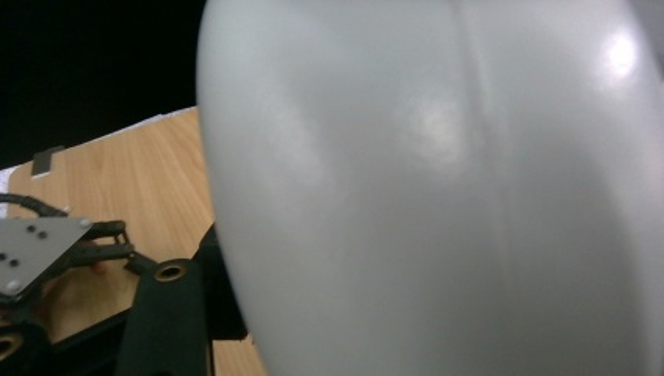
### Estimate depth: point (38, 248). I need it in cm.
21.8 cm

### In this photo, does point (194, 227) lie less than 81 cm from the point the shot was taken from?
yes

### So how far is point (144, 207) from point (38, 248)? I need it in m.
0.179 m

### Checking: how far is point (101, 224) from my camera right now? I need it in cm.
29.2 cm

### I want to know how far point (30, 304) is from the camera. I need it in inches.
9.6 in

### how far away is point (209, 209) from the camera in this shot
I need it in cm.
39.0 cm

